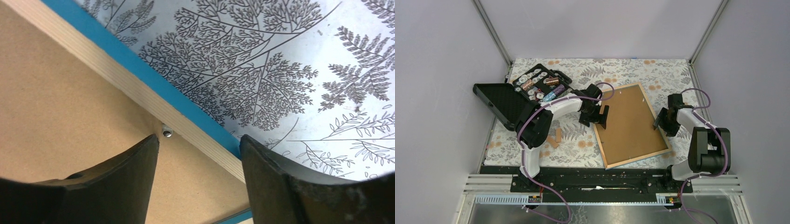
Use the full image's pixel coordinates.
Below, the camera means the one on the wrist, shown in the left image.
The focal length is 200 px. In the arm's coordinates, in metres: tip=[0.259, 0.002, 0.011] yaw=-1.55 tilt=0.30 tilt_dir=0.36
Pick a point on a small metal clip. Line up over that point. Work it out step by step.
Small metal clip: at (165, 133)
Spot straight below the gripper: (198, 138)
Offset right in the image: about -0.025 m
Offset up in the image: about 0.003 m
Image right, in the arm's axes = (cos(yaw), sin(yaw)) = (cos(-1.55), sin(-1.55)) = (0.021, -1.000)
Image up, in the arm's axes = (-sin(yaw), cos(yaw)) = (1.000, 0.021)
Move = offset right * image right + offset up * image up = -0.025 * (0.021, -1.000) + 0.003 * (1.000, 0.021) = (0.002, 0.025) m
Target = tip + move = (0.259, 0.002) + (0.002, 0.025) = (0.261, 0.027) m
Length of the move = sqrt(0.002^2 + 0.025^2) = 0.025 m
Lined up already (within 0.02 m)? 0.025 >= 0.02, so no
